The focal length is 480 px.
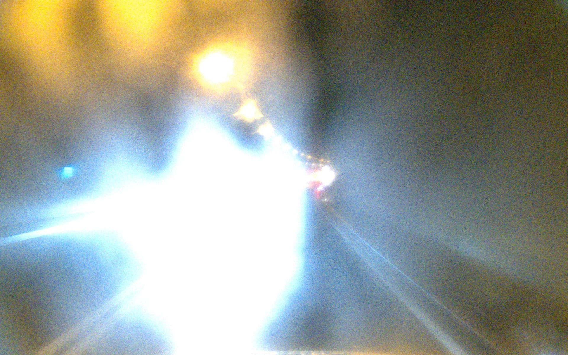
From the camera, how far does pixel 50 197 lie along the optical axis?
47.3 ft

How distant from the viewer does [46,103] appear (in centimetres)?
1404

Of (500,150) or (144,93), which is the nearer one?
(500,150)

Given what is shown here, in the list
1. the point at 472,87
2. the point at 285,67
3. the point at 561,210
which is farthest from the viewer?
the point at 285,67

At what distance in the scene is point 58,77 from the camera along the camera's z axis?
46.6 feet

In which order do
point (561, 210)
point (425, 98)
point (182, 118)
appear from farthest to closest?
point (182, 118)
point (425, 98)
point (561, 210)

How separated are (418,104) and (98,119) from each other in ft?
39.6

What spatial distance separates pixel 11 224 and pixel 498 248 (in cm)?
1132

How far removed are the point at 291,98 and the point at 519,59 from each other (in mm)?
16921

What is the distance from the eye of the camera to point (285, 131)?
4019 cm

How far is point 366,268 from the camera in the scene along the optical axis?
328 inches

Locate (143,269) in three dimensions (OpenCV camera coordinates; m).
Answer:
(-2.20, 1.37, 7.25)

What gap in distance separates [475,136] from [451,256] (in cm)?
209

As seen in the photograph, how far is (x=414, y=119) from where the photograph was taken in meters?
11.8

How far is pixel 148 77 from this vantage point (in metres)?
17.9

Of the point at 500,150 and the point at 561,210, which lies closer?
the point at 561,210

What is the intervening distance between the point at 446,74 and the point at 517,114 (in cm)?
275

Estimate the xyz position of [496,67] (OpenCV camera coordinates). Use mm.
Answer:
(3202, -1571, 7372)

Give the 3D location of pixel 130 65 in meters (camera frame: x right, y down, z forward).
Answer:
(-5.24, -3.45, 15.84)

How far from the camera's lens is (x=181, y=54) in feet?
48.2

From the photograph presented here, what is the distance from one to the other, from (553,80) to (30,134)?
12.8 metres

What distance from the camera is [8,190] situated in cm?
1239

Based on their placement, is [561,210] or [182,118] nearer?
[561,210]
